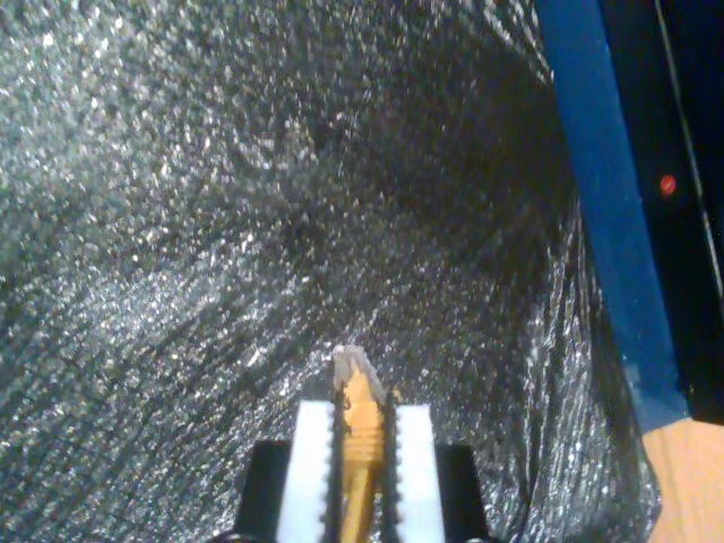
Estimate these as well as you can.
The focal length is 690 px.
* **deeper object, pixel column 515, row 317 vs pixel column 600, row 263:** pixel column 600, row 263
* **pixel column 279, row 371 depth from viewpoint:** 29.9 cm
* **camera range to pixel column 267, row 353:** 29.8 cm
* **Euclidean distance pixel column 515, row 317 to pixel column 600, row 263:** 9.5 cm
